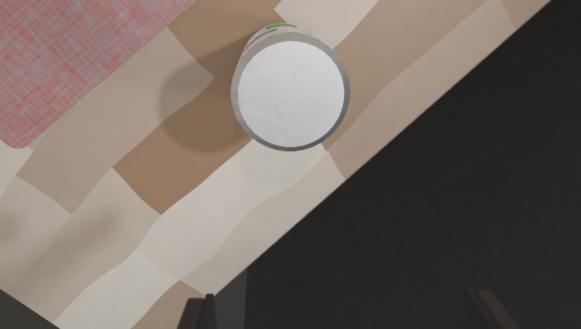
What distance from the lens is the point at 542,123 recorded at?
0.520 metres

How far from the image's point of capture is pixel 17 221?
387 mm

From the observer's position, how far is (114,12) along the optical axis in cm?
33.2

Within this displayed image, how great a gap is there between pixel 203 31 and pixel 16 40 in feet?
0.464

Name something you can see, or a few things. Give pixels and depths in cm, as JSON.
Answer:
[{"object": "can", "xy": [289, 88], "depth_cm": 23.8}]

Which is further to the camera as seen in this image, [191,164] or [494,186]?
[494,186]

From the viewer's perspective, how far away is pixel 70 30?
335mm

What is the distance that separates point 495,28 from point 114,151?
32.7cm

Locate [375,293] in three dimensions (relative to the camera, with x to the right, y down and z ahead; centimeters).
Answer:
(10.1, 15.4, 52.4)

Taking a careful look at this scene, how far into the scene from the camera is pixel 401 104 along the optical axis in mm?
371

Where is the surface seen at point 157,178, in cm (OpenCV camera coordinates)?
(-11.5, 1.2, 38.1)

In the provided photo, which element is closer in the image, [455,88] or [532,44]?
[532,44]

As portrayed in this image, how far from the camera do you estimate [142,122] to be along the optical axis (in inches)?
14.29

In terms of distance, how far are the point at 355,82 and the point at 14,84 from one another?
0.272 meters

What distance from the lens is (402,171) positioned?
681 millimetres

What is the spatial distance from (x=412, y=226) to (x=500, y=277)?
161 mm

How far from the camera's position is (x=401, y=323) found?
459 millimetres

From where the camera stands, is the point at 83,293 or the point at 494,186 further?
the point at 494,186
